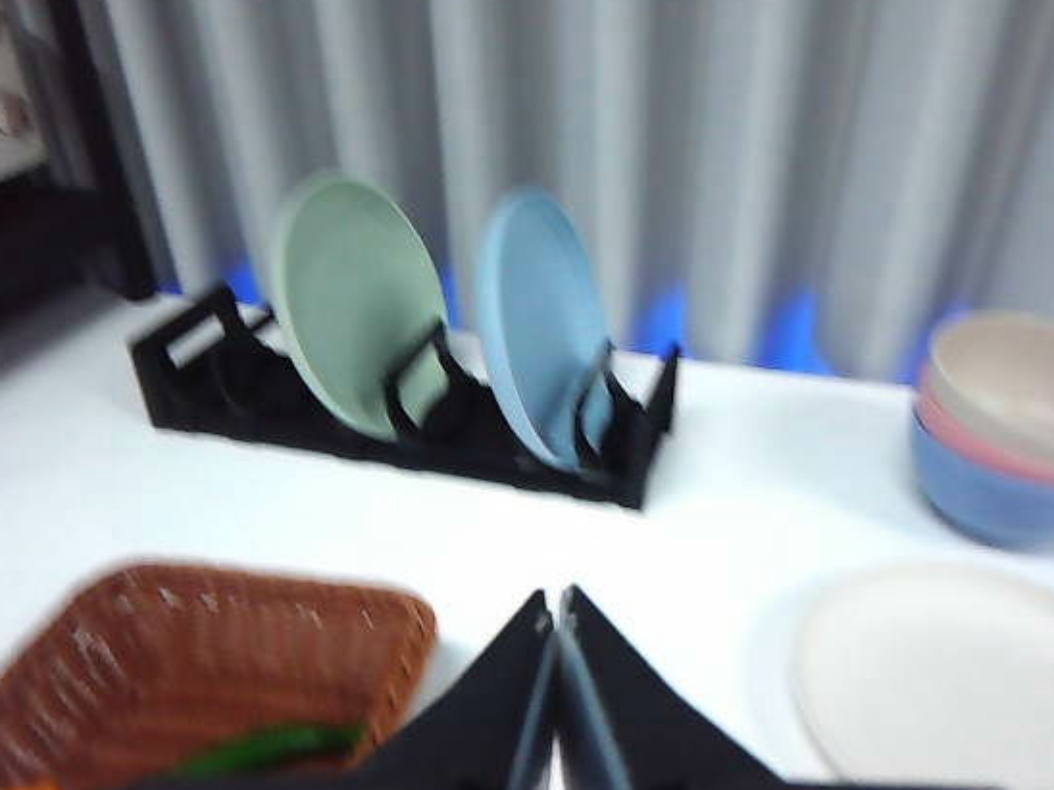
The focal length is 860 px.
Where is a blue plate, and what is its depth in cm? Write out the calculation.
Position in the image: (539, 304)
Opposite edges: (515, 190), (570, 467)
Span in pixels = sqrt((570 - 515)^2 + (467 - 190)^2) = 282 px
Physical span: about 19.2 cm
Depth = focal length * physical span / span in pixels = 860 * 19.2 / 282 = 58.6 cm
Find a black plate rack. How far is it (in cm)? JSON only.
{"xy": [241, 391], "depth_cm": 70.0}
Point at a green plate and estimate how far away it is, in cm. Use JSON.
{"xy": [356, 295], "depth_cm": 66.4}
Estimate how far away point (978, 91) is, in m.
0.619
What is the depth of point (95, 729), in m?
0.438
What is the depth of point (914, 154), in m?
0.642
